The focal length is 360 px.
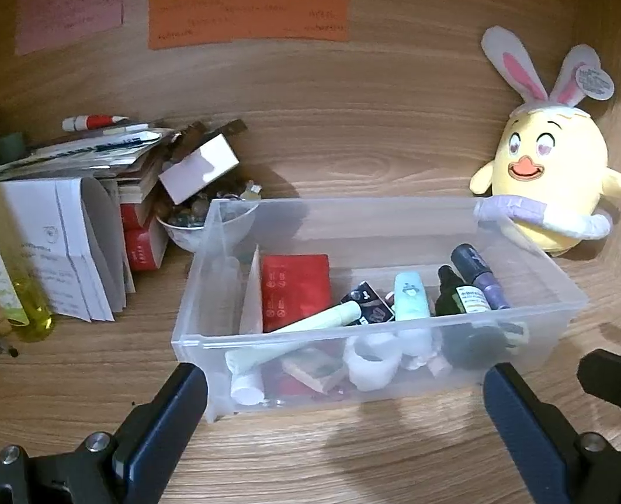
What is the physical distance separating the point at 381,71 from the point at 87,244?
33.9 centimetres

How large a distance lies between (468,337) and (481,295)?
0.066 m

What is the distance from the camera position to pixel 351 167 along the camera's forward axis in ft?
1.379

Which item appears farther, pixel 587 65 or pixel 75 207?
pixel 587 65

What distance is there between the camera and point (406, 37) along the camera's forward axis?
0.343 meters

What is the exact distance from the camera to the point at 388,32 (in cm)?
33.8

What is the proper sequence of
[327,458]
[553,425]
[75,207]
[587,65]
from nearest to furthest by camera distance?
[553,425] < [327,458] < [75,207] < [587,65]

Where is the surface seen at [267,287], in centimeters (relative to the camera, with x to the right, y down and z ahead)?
(-3.4, 2.8, 28.3)

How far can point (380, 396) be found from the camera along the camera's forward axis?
219mm

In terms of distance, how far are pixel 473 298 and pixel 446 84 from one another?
0.907 ft

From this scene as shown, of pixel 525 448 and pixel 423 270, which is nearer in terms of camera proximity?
pixel 525 448

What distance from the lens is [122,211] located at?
0.290 meters

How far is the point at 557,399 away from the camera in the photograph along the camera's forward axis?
204 millimetres

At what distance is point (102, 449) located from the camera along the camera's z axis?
0.213ft

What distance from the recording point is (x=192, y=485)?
16.9 centimetres

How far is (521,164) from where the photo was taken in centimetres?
33.9

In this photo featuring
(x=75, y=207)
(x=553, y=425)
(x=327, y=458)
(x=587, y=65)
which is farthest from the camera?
(x=587, y=65)

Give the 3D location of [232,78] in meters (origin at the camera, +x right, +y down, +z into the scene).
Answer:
(-0.086, -0.184, 0.345)

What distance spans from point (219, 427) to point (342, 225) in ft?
0.648

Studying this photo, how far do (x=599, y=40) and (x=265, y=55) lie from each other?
1.374 feet

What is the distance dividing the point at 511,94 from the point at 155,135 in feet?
1.386

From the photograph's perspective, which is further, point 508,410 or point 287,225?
point 287,225

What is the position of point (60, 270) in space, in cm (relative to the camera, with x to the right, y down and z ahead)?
(-21.3, 1.2, 25.1)
